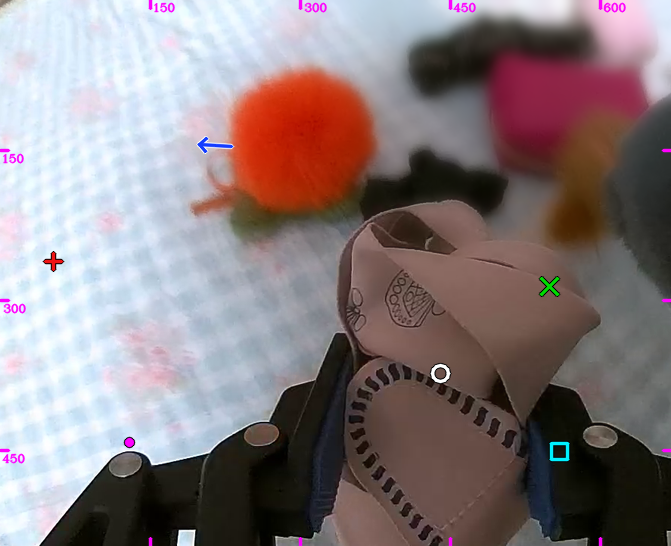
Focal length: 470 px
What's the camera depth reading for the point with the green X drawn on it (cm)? about 9.1 centimetres
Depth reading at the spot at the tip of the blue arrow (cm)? about 21.9 centimetres
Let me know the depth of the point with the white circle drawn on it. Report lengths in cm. about 9.5 centimetres
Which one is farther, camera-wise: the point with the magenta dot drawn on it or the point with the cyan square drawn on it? the point with the magenta dot drawn on it
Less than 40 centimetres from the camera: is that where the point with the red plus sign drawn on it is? yes
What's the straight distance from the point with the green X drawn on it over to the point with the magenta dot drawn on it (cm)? about 15.4 centimetres
